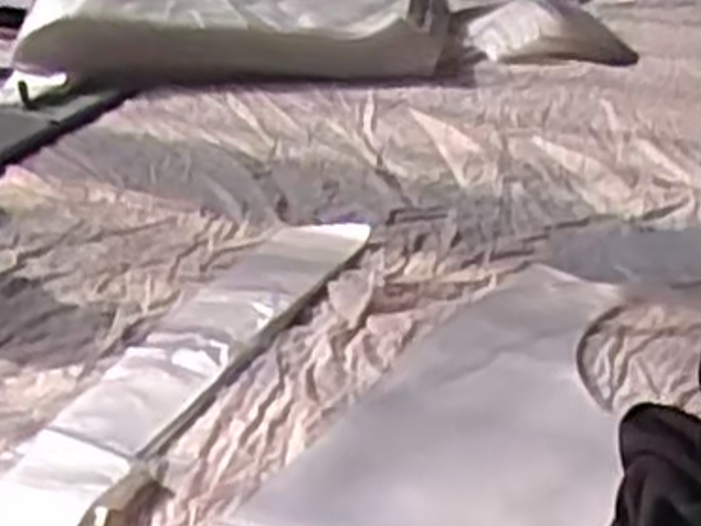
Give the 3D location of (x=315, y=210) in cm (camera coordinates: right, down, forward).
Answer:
(-2.3, -3.5, 84.6)

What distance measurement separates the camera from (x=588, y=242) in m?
0.773

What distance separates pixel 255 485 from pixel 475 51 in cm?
64.3

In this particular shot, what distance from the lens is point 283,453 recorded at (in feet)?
1.963

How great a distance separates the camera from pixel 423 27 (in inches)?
43.66

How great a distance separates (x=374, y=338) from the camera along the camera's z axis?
0.689m

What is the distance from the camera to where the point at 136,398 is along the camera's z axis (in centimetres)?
64.4

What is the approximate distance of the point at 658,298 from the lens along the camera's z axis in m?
0.696

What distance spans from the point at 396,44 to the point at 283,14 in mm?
107

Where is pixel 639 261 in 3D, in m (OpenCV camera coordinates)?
(0.167, -0.001, 0.736)

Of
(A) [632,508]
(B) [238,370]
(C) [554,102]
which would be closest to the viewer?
(A) [632,508]

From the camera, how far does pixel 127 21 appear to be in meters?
1.112

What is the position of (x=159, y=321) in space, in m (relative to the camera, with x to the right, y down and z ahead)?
(-0.106, 0.032, 0.718)

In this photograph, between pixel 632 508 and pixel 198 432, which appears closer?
pixel 632 508

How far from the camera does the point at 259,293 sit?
0.731 m

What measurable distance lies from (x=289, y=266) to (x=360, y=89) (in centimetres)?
32.4

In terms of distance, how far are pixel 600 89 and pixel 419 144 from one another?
17.4 cm

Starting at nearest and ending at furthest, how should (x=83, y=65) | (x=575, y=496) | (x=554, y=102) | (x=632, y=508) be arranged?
(x=632, y=508), (x=575, y=496), (x=554, y=102), (x=83, y=65)

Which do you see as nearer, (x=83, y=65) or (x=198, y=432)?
(x=198, y=432)

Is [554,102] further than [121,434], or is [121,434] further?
[554,102]

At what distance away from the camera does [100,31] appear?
1.119m

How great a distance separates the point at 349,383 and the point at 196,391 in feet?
0.250

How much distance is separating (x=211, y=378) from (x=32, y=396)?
0.091 metres
